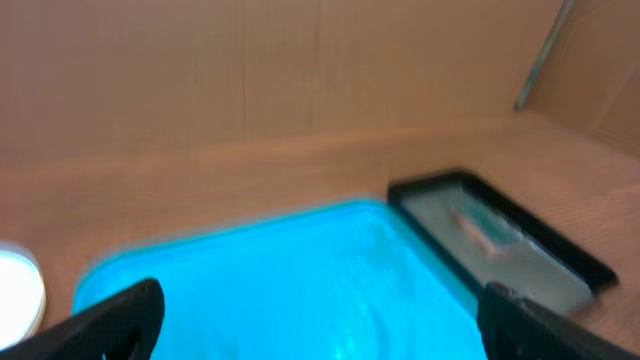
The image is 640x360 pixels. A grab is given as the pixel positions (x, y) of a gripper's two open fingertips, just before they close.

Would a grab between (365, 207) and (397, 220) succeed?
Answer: No

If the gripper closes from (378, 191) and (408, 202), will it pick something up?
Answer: Yes

